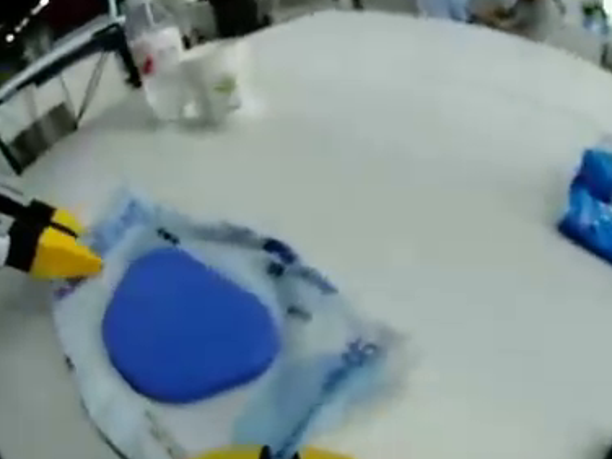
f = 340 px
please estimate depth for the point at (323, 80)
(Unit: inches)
Approximately 16.2 in.
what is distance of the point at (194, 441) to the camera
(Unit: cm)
Approximately 11.5 cm.
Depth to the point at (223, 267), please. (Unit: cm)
Approximately 18.2 cm.
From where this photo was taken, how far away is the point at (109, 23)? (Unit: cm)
Approximately 44.2 cm.
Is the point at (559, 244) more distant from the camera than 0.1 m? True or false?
True.
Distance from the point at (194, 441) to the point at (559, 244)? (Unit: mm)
Approximately 237 mm.
